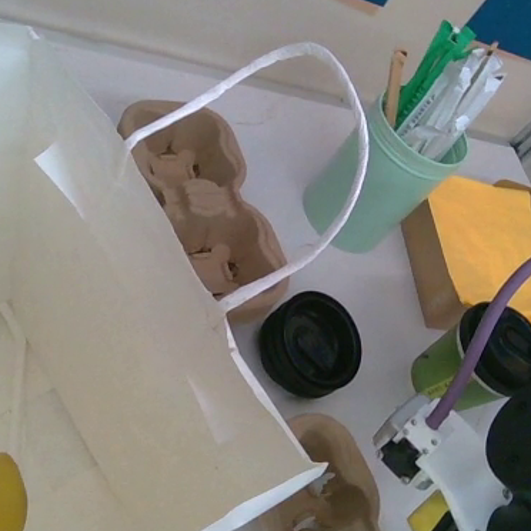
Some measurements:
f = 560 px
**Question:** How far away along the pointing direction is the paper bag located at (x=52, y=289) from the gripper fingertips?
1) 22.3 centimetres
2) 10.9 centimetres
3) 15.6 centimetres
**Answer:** 1)

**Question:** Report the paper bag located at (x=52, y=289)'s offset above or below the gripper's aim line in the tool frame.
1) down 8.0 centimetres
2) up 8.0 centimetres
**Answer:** 1)

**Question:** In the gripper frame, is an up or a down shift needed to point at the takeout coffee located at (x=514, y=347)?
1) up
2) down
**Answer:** 2)

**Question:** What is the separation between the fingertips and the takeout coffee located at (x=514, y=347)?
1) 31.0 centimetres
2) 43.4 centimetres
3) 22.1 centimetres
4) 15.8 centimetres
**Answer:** 2)

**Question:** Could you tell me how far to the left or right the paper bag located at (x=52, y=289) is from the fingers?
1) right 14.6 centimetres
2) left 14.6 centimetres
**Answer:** 2)

